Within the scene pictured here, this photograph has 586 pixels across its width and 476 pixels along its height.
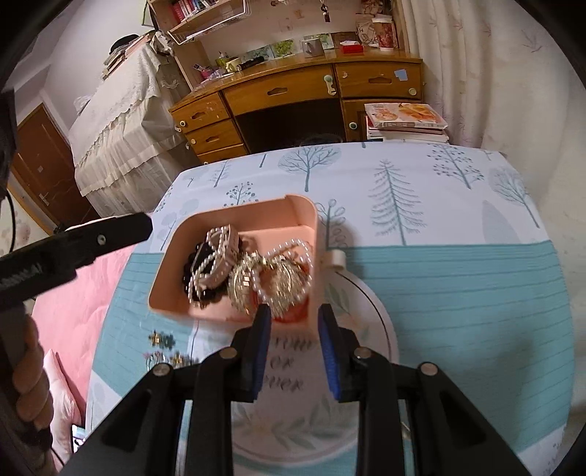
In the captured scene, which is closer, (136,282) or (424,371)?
(424,371)

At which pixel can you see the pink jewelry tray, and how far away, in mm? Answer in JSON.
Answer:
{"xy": [256, 216], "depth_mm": 248}

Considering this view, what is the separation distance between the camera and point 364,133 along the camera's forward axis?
84.2 cm

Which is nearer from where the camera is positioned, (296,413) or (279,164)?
(296,413)

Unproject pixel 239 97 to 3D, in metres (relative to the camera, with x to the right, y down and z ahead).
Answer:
(-0.241, -0.685, 0.794)

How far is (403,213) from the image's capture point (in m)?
0.230

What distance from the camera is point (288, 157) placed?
34.5 cm

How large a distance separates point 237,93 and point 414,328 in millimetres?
1041

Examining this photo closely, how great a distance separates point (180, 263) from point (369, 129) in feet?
2.125

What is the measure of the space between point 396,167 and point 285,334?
25.5 centimetres

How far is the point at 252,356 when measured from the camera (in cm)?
7.8

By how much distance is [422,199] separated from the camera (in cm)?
23.3

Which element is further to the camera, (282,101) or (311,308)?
(282,101)

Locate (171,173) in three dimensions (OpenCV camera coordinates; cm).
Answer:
(-72.2, -47.0, 112.5)

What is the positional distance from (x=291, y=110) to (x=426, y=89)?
0.717 m

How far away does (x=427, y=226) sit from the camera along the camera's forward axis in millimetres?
212

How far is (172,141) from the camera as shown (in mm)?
1037

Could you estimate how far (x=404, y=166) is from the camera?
27.0 cm
